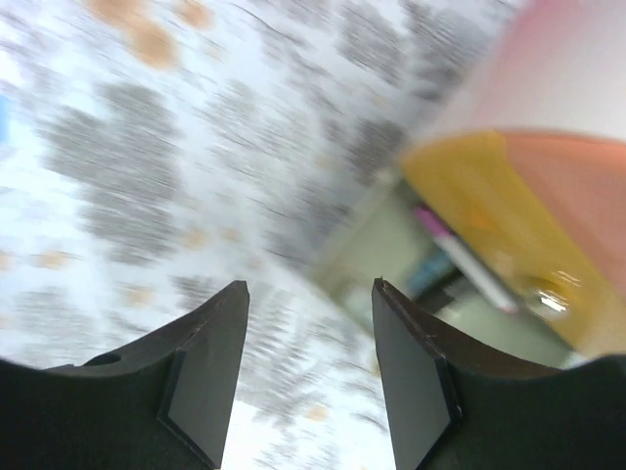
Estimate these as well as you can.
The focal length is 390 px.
what depth is the surface at (311, 163) at
I need it in cm.
Approx. 31.4 centimetres
what depth is the surface at (200, 371) at
I need it in cm.
Approx. 8.6 centimetres
Tell me the distance from the viewpoint to the yellow drawer at (481, 201). I need it in cm.
Approx. 20.4 centimetres
